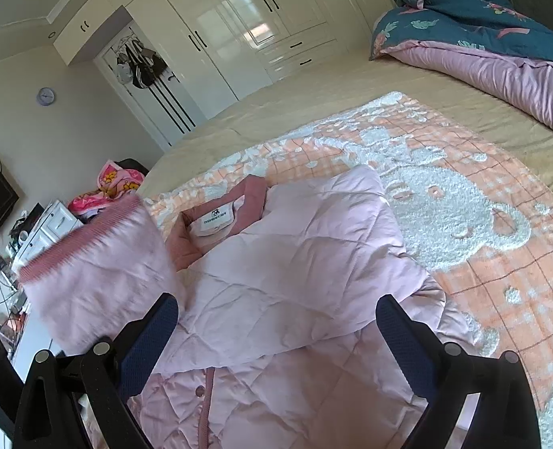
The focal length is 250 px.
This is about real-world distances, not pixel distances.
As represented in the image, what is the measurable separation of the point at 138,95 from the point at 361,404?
3601 mm

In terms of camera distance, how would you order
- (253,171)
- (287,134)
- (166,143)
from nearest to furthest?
1. (253,171)
2. (287,134)
3. (166,143)

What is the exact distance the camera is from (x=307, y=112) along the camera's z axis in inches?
28.26

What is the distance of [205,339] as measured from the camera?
240 millimetres

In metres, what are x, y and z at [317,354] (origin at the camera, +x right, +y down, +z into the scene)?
(0.038, 0.121, 0.203)

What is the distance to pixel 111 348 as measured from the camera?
0.061 m

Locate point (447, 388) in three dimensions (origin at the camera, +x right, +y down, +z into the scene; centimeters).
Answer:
(4.8, 4.5, 4.4)

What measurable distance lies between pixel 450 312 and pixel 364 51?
1.505 metres

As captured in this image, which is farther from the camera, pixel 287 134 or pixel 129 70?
pixel 129 70

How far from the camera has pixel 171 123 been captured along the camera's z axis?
2.908 m

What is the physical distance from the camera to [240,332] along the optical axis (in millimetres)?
234

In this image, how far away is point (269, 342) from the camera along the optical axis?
0.218m

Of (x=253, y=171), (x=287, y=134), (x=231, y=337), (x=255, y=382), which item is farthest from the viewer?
(x=287, y=134)

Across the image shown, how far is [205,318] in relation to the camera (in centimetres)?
25.7

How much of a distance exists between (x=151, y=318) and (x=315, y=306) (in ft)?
0.537

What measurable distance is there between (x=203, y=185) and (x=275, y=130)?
0.279 m

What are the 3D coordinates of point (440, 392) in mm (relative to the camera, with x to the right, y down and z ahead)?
(45, 46, 44)

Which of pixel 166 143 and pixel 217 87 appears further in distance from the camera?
pixel 166 143

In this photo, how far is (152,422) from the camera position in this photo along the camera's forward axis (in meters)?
0.205

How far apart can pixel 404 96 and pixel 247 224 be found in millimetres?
499

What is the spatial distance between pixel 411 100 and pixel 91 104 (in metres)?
3.120

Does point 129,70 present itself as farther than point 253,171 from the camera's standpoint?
Yes

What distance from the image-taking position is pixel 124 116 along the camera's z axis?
2.546 m
